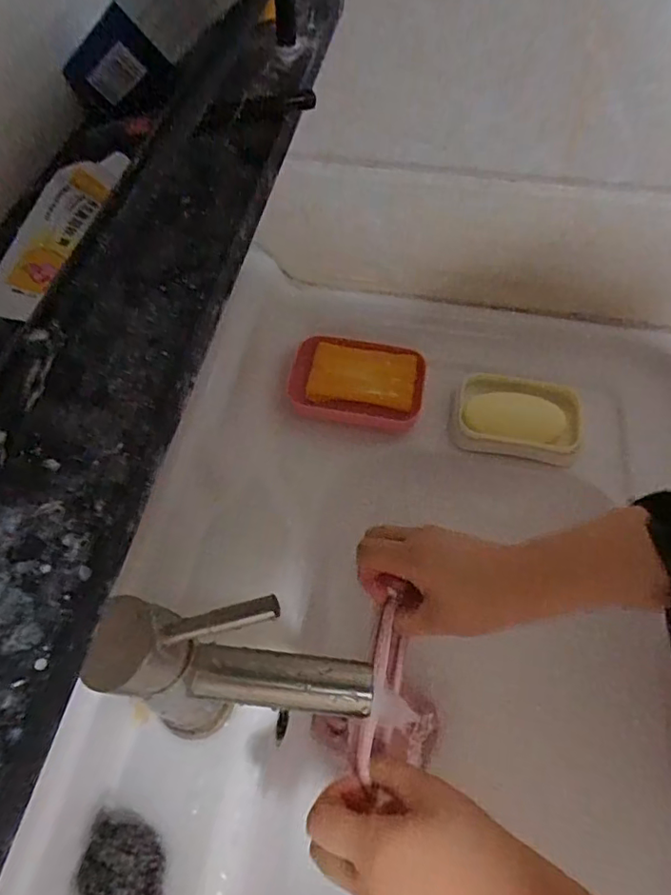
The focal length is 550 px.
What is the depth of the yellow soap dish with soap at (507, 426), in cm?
53.3
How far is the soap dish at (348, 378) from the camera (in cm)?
54.5
